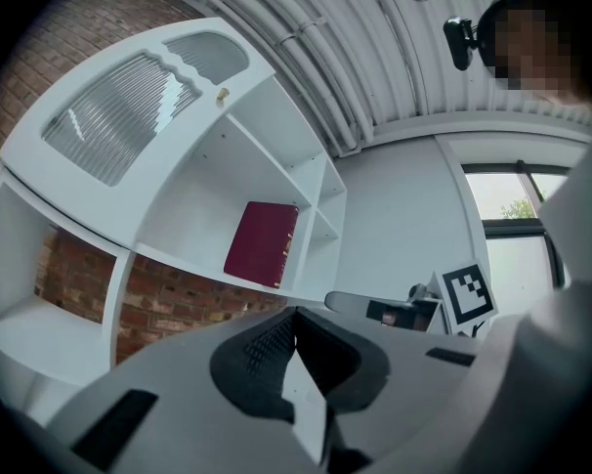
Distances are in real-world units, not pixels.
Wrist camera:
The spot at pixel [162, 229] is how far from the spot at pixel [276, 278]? around 36.2 cm
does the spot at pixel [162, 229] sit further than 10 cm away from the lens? yes
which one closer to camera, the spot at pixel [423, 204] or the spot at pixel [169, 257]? the spot at pixel [169, 257]
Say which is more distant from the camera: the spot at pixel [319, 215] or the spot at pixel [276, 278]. the spot at pixel [319, 215]
